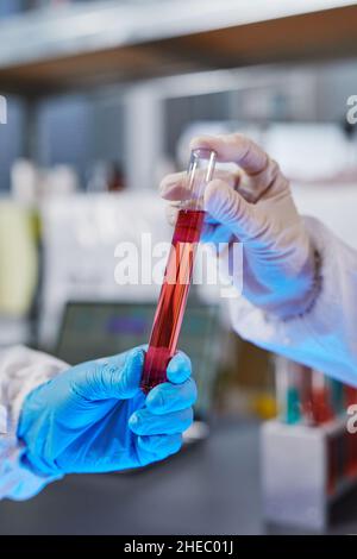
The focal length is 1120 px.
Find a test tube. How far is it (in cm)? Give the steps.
Pixel: (179, 270)
Opposite edges: (148, 391), (205, 149)
Size in pixels = √((205 − 148)² + (391 − 149)²) = 249 px
True size ≈ 13.9 cm
Distance = focal length × true size / size in pixels = 1120 × 13.9 / 249 = 62.5 cm
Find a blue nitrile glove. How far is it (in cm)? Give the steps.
Pixel: (106, 416)
Opposite edges: (20, 438), (194, 393)
Size in pixels = √((194 − 20)² + (438 − 393)²) = 180 px
True size ≈ 10.9 cm
Distance = focal length × true size / size in pixels = 1120 × 10.9 / 180 = 67.8 cm
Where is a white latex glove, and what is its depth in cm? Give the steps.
Pixel: (256, 224)
Opposite edges: (206, 136), (304, 312)
Size in pixels = √((304 − 206)² + (312 − 136)²) = 201 px
True size ≈ 12.6 cm
Distance = focal length × true size / size in pixels = 1120 × 12.6 / 201 = 70.2 cm
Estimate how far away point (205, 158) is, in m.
0.653
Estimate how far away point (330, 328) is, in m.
0.739
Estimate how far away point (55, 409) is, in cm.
68.9
